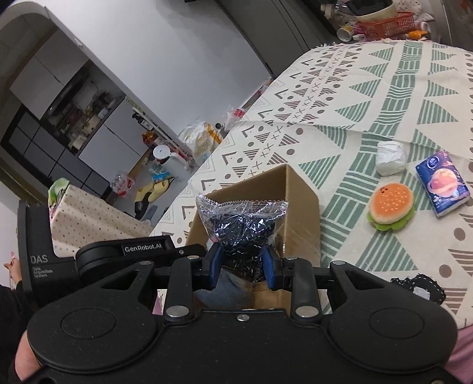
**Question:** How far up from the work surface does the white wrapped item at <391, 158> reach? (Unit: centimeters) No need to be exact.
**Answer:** 3 cm

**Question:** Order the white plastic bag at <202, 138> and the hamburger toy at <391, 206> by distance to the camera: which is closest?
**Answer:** The hamburger toy

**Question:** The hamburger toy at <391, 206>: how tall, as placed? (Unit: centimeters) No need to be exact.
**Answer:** 3 cm

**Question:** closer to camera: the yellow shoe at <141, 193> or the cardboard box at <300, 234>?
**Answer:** The cardboard box

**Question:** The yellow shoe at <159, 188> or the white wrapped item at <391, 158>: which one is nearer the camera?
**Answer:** The white wrapped item

